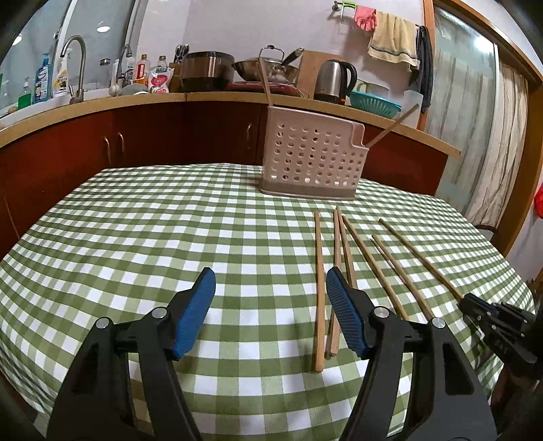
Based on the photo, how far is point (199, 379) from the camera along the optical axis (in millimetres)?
102

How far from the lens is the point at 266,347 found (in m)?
0.133

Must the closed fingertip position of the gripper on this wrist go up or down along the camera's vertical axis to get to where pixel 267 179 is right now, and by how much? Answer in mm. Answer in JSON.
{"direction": "up", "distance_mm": 101}

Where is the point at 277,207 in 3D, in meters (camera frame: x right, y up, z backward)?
(0.009, 0.018, -0.322)

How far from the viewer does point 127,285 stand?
153 millimetres

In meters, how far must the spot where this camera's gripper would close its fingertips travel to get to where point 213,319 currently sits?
0.065

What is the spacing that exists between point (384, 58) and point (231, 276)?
4.299ft

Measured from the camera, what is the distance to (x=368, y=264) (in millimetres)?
226

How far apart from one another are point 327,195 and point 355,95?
76.9cm

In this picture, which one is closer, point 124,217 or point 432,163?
point 124,217

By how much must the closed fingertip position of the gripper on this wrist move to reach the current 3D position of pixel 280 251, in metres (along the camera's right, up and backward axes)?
(0.010, -0.001, -0.102)

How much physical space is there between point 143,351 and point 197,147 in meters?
0.917

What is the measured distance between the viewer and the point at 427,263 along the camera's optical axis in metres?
0.231

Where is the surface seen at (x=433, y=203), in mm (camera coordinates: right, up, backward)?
(469, 46, -474)

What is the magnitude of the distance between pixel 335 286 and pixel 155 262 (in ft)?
0.566

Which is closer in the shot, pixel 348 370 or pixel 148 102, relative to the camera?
pixel 348 370

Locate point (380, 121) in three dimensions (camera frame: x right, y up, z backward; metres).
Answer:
(0.365, 0.327, -0.580)

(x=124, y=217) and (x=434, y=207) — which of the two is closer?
(x=124, y=217)

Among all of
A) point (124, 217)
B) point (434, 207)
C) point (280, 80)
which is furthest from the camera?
point (280, 80)

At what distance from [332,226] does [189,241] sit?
0.632 ft

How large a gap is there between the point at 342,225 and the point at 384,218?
0.115 metres

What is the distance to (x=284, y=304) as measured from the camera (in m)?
0.169

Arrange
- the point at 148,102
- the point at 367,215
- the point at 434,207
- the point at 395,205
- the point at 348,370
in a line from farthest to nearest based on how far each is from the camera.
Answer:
the point at 148,102
the point at 434,207
the point at 395,205
the point at 367,215
the point at 348,370

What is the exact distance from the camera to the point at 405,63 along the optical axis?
755mm

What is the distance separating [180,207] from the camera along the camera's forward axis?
11.25 inches

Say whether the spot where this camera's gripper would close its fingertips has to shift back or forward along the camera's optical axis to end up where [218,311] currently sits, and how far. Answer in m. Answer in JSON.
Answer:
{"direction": "forward", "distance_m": 0.023}

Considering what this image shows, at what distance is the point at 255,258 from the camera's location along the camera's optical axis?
21.7cm
